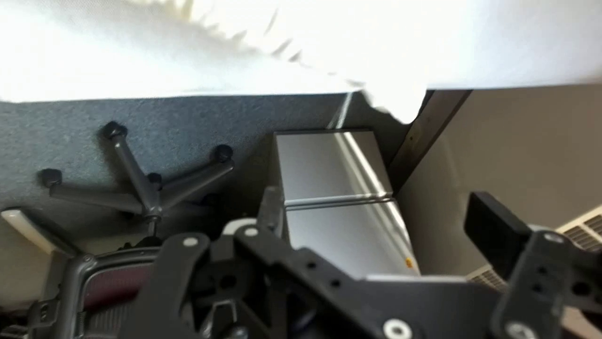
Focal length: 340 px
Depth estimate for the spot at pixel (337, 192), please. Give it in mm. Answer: It's 1116 mm away.
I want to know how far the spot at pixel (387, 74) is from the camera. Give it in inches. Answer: 16.8 in from the camera.
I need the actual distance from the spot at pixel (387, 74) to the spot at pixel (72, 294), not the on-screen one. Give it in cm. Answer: ~111.0 cm
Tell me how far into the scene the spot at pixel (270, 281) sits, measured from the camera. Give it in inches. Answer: Looks like 3.9 in.
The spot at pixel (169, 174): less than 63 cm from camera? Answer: No
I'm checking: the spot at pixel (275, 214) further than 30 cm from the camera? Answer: No
